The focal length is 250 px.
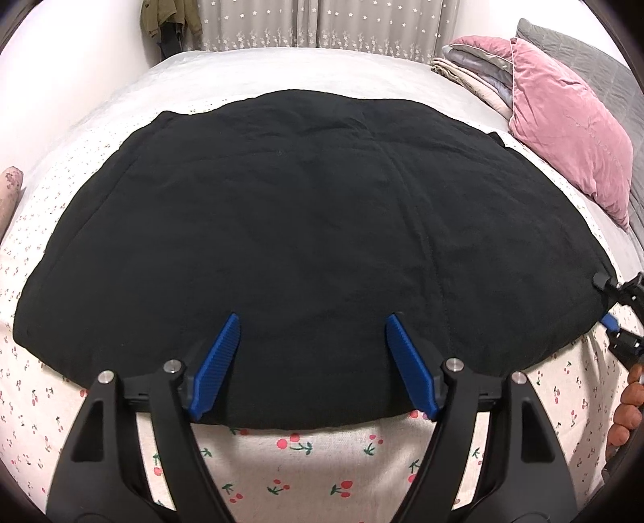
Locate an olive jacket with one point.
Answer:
(169, 15)

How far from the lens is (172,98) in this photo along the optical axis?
1.412 ft

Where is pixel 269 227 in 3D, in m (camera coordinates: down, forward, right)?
(-0.017, 0.150, -0.026)

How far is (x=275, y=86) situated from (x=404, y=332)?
534mm

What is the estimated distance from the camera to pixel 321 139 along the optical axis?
0.700ft

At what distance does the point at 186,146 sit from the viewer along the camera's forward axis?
210 millimetres

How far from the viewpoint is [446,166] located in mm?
201

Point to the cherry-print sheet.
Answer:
(302, 474)

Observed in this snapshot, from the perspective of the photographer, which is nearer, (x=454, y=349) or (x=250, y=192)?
(x=454, y=349)

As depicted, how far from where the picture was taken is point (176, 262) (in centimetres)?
13.2

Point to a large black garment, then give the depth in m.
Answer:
[322,200], 0.165 m

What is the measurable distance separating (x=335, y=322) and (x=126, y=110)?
718 mm

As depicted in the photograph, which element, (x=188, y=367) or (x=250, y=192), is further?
(x=250, y=192)

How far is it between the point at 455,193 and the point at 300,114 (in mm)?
181

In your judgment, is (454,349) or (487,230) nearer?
(454,349)

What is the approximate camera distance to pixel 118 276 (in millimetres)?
121

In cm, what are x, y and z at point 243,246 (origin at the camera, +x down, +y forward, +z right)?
(-0.5, 14.1, -4.0)

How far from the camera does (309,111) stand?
24.7 centimetres

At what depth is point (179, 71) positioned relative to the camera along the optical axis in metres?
0.65

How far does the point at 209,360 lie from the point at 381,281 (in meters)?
0.09

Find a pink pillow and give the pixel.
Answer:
(575,141)
